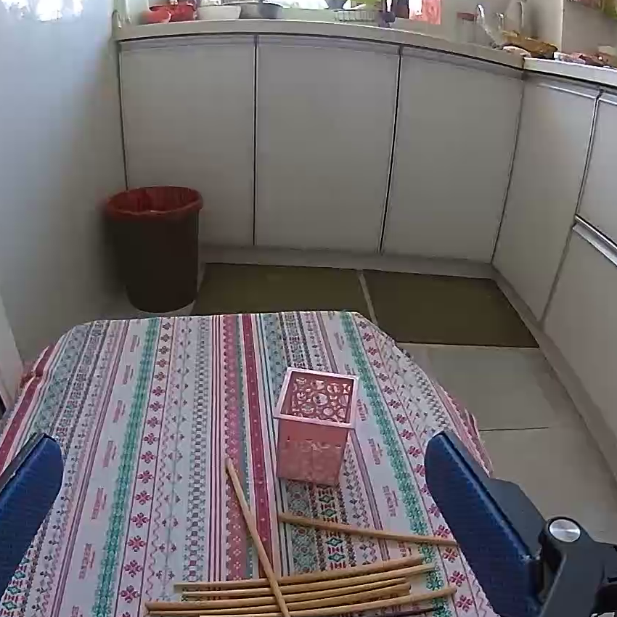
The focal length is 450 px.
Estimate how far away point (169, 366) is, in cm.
62.9
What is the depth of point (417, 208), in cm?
128.8
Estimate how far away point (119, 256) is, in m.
1.197
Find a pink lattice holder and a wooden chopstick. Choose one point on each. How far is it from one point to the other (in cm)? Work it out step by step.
Pink lattice holder: at (316, 404), depth ≈ 46.1 cm
Wooden chopstick: at (247, 516), depth ≈ 42.5 cm
Difference in the image plane ≈ 13.2 cm
Depth difference = 46.1 − 42.5 = 3.6 cm
Distance = √(difference in the image plane² + depth difference²) = √(13.2² + 3.6²) = 13.7 cm
